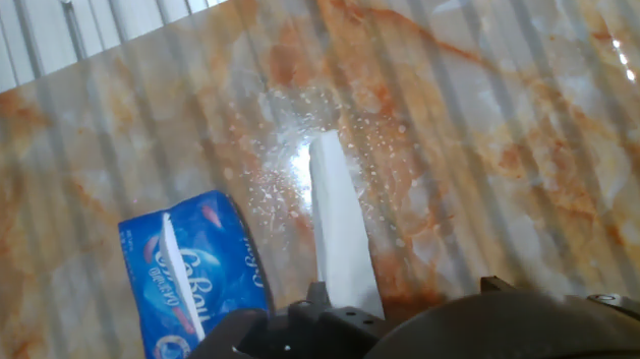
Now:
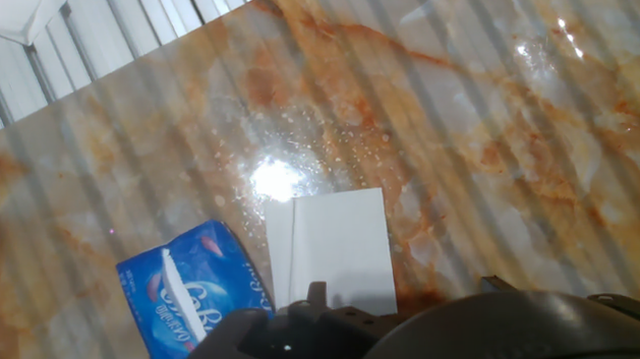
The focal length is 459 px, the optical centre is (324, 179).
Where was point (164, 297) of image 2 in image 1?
[158, 260]
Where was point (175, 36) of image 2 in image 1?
[206, 5]
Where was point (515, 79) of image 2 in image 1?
[546, 82]
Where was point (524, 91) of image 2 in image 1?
[555, 95]
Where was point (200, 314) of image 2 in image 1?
[191, 281]
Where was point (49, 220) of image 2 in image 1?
[65, 173]
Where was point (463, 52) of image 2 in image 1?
[495, 49]
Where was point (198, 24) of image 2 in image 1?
out of view
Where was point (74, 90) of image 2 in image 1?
[104, 49]
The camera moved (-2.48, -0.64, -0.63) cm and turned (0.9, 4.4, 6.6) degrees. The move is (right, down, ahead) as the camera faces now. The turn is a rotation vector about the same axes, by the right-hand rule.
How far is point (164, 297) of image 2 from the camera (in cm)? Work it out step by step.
Same point in image 1: (158, 260)
Lens distortion: small
Without the rotation = (158, 260) rotated by (-0.9, -4.4, -6.6) degrees = (128, 291)
Shift in x = 128 − 164 = -36 px
Pixels from centre = 128 − 324 = -196 px
Depth = (focal length × move right − pixels from centre × move ahead) / shift = (459 × (-2.48) − (-196) × (-0.63)) / (-36) = (-1138.32 − 123.48) / (-36) = -1261.8 / (-36) = 35.0 cm
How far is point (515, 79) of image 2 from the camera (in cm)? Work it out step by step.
Same point in image 1: (546, 82)
Lens distortion: small
Without the rotation = (546, 82) rotated by (-0.9, -4.4, -6.6) degrees = (492, 71)
Shift in x = 492 − 515 = -23 px
Pixels from centre = 492 − 324 = 168 px
Depth = (focal length × move right − pixels from centre × move ahead) / shift = (459 × (-2.48) − 168 × (-0.63)) / (-23) = (-1138.32 − (-105.84)) / (-23) = -1032.48 / (-23) = 44.9 cm
